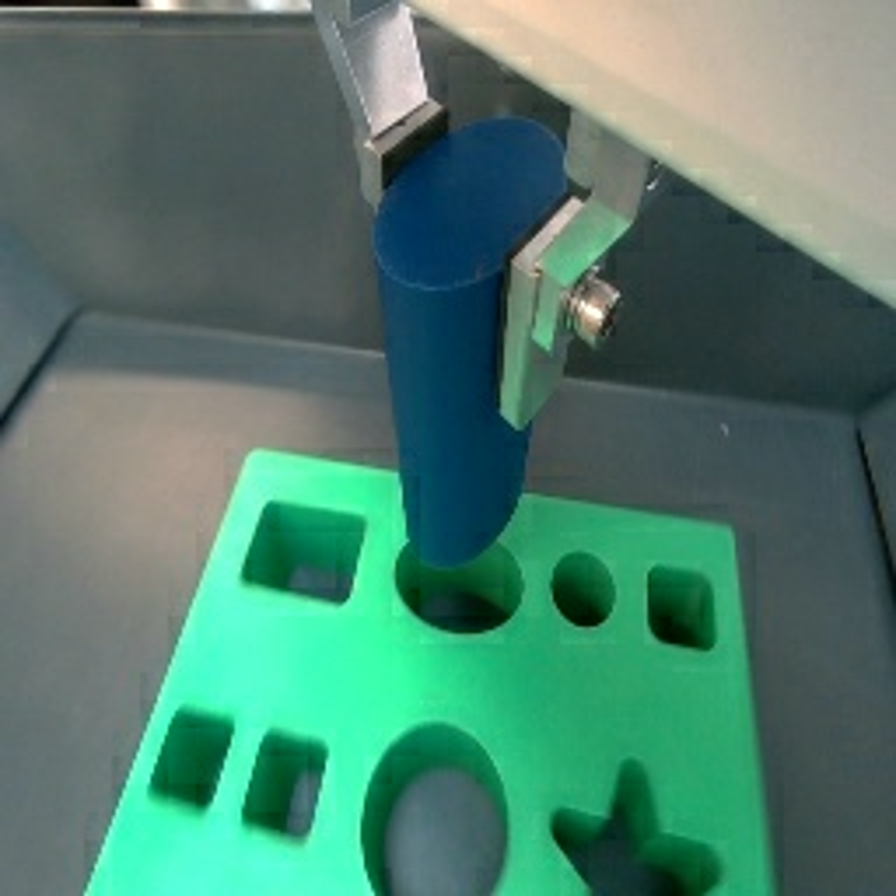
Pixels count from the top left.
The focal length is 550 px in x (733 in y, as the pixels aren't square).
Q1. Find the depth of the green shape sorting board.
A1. 21.5cm

